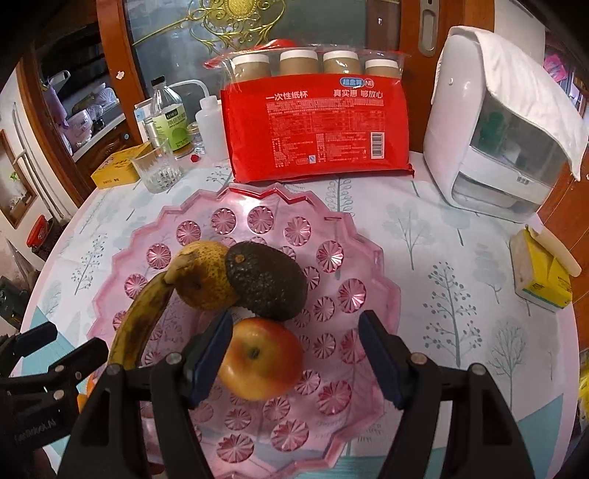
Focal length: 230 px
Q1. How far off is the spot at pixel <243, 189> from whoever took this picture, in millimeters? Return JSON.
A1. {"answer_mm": 228}

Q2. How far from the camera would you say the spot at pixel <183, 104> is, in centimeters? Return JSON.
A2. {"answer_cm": 35.8}

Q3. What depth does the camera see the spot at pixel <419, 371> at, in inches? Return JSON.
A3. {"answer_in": 2.6}

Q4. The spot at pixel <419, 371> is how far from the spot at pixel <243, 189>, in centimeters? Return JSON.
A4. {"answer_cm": 22.1}

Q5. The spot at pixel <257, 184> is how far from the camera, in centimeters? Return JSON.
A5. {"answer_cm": 32.8}

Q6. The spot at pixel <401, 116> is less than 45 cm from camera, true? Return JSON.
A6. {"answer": true}

